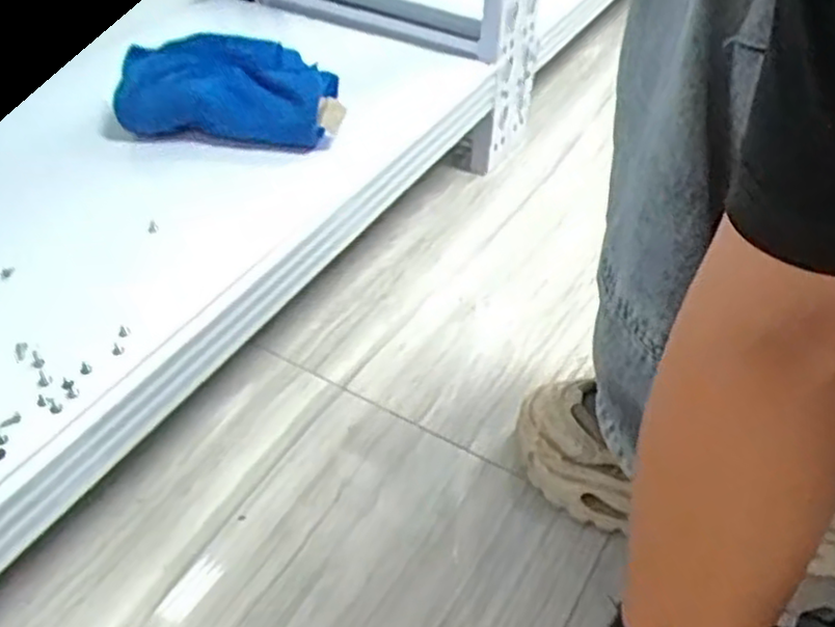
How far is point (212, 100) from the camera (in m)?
0.667
